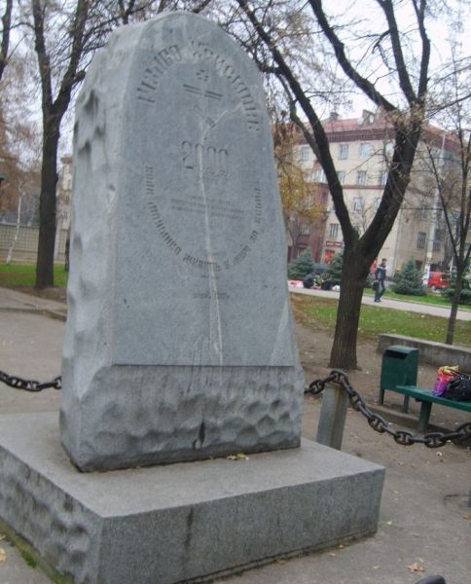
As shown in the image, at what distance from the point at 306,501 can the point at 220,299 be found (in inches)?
51.6

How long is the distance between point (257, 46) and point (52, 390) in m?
6.14

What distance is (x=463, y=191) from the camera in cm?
1490

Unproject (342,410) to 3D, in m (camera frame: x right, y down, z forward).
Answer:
(0.87, 0.97, 5.76)

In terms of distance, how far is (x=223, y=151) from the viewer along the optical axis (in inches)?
178

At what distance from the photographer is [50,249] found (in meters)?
21.5

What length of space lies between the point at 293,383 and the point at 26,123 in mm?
31757

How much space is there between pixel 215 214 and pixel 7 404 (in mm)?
4059

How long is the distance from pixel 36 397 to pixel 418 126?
6.34 m

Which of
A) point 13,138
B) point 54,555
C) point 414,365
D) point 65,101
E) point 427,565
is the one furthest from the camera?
point 13,138

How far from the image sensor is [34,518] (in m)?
3.62

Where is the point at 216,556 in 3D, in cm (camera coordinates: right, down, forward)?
(-10, 136, 363)

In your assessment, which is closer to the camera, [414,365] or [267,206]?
[267,206]

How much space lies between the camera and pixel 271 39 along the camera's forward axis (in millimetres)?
10516

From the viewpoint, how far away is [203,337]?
4.29m

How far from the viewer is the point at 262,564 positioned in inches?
152

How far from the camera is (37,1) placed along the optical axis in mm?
14750

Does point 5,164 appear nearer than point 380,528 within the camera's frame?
No

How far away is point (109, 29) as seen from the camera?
12172 mm

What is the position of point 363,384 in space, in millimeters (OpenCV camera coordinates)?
(1939, 1408, 10656)

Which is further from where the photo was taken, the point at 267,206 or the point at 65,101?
the point at 65,101

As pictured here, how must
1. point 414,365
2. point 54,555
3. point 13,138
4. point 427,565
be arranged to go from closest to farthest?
point 54,555
point 427,565
point 414,365
point 13,138

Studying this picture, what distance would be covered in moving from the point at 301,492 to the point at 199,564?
73cm
